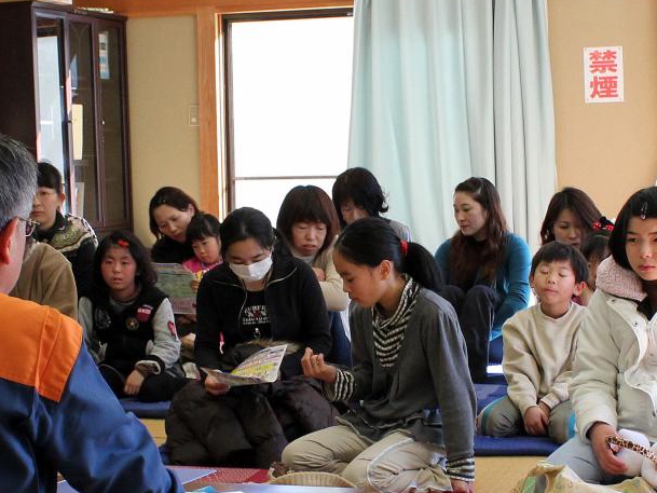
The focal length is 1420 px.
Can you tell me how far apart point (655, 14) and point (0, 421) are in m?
6.77

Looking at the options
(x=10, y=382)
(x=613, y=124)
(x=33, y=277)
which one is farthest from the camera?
(x=613, y=124)

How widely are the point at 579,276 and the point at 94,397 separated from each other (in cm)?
312

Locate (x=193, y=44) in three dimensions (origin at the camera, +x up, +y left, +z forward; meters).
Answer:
(1.26, 0.83, 9.04)

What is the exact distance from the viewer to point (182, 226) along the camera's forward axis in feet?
21.2

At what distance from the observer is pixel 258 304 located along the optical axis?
15.5 feet

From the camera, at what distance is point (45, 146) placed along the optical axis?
8313 millimetres

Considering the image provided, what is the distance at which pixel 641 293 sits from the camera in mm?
3869

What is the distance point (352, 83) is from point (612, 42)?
1.58 metres

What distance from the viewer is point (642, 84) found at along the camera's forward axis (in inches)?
325

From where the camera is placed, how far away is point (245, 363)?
14.6 ft

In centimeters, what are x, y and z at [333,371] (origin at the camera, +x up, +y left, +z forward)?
(-40, -2, 449)

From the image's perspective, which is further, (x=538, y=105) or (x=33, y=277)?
(x=538, y=105)

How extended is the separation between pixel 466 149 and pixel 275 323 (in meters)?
4.02

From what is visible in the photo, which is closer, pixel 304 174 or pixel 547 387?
pixel 547 387

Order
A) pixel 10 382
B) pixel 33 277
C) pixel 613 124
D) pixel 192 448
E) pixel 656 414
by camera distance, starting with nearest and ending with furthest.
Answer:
pixel 10 382 < pixel 656 414 < pixel 192 448 < pixel 33 277 < pixel 613 124

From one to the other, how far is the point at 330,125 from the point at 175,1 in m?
1.23

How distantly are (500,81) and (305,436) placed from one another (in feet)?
14.8

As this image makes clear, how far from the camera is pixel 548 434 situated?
4.76 metres

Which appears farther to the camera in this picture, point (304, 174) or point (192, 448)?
point (304, 174)

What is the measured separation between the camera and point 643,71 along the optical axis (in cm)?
823

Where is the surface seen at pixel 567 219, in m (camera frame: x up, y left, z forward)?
(0.11, -1.01, 5.96)

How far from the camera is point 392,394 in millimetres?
4090
